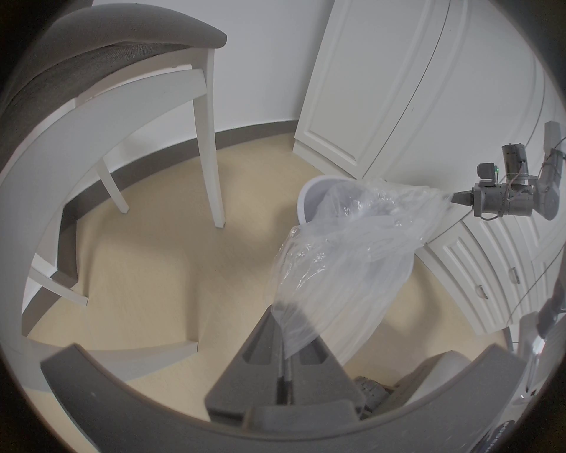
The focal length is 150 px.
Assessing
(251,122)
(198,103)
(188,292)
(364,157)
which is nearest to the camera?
(198,103)

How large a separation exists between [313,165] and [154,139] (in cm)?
73.4

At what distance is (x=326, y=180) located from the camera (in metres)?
0.28

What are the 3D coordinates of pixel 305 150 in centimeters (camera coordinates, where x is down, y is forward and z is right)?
(-40.3, 73.7, 11.9)

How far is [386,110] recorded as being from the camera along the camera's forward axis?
0.38 metres

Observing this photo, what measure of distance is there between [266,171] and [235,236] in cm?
35.4

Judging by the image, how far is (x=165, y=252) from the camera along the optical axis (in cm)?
36.1

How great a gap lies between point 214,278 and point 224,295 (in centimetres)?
5.2

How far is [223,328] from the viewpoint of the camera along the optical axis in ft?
0.98

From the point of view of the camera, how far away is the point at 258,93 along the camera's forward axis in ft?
1.94

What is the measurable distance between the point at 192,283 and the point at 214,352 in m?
0.17

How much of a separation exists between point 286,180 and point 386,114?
46.7cm

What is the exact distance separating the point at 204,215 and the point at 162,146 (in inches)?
14.83

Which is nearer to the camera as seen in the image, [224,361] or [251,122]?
[224,361]

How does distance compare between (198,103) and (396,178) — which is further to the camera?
(396,178)

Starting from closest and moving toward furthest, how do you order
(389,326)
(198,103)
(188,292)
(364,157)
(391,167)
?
(198,103) → (188,292) → (389,326) → (391,167) → (364,157)

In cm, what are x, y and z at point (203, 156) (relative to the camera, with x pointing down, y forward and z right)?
(-13.6, 25.5, -15.1)

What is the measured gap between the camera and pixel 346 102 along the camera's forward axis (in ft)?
1.51

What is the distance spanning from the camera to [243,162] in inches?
25.99

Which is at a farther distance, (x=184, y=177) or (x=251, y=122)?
(x=251, y=122)

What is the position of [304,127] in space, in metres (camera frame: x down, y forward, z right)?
(-0.485, 0.650, 0.104)

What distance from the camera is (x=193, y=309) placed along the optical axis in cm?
30.5

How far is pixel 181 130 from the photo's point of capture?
1.608 feet
